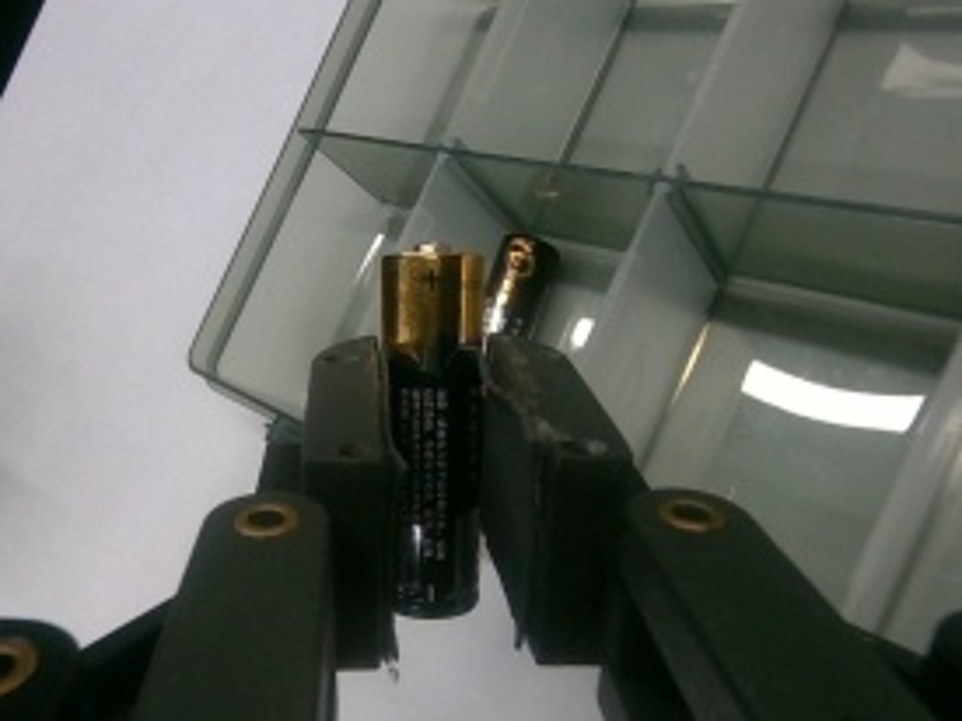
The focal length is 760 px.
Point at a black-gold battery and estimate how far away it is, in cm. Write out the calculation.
Location: (432, 274)
Edges: (433, 246), (433, 617)
Size in the image = 617 - 246 = 371 px
Real size: about 4.7 cm
Distance = focal length * real size / size in the image = 760 * 4.7 / 371 = 9.6 cm
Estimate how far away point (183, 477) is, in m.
0.239
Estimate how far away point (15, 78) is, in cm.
41.6
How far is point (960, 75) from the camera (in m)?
0.140
